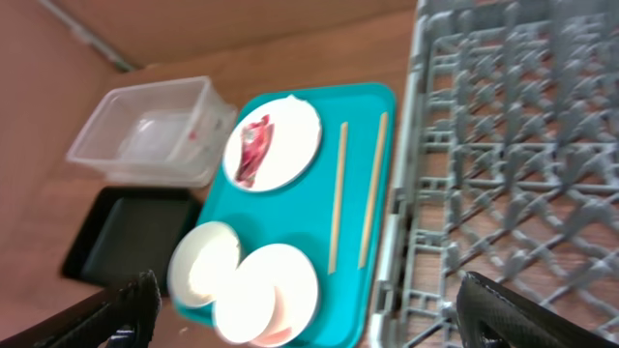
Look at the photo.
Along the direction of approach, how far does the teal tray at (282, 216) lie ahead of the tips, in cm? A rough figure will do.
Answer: 34 centimeters
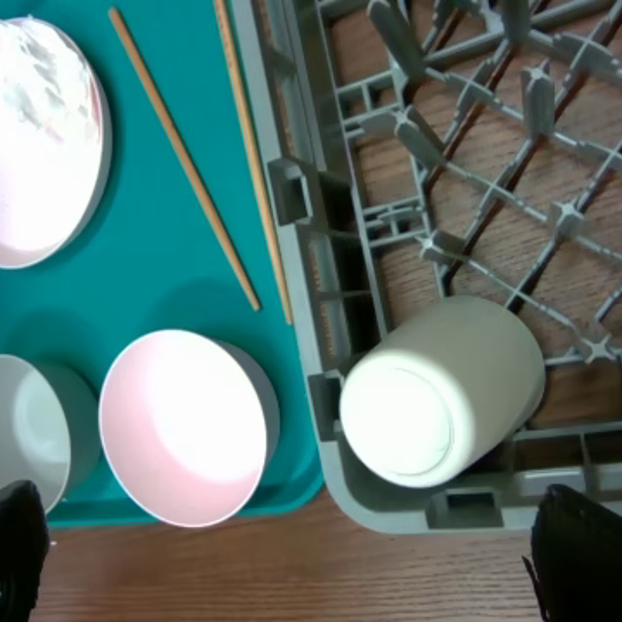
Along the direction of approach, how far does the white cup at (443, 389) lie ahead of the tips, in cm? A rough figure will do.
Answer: 10 centimeters
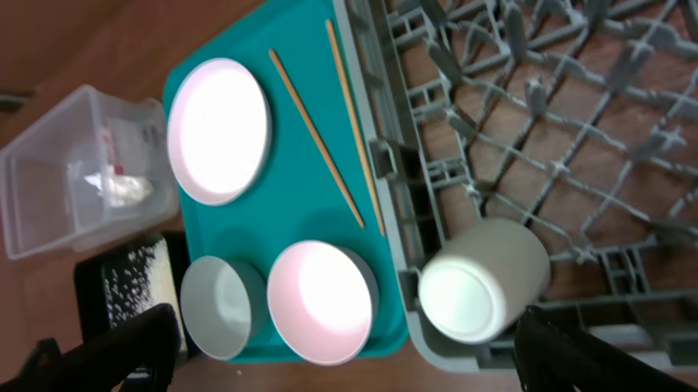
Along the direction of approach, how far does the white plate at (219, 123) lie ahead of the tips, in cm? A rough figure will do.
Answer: 39 centimeters
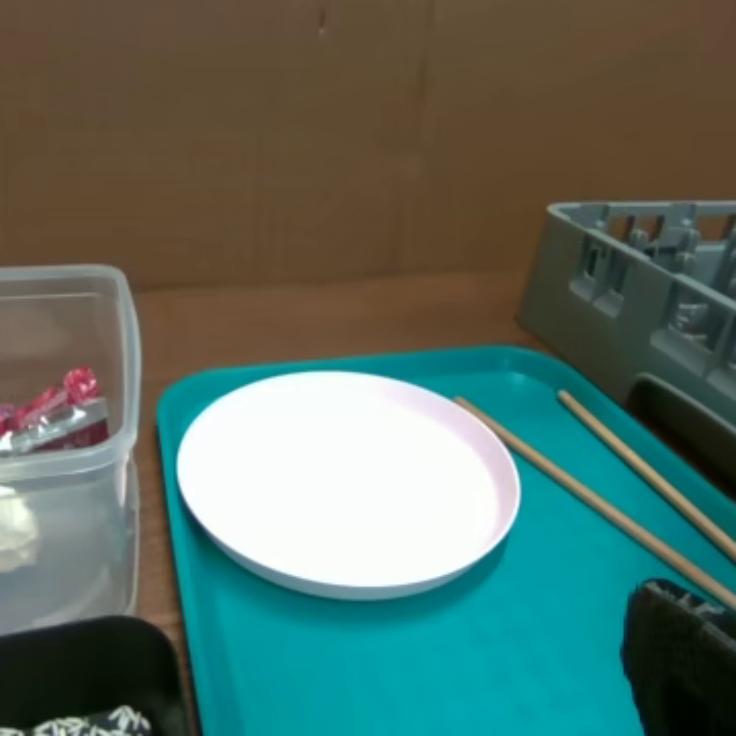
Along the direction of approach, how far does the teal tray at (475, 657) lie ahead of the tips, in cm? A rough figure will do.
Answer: 13 centimeters
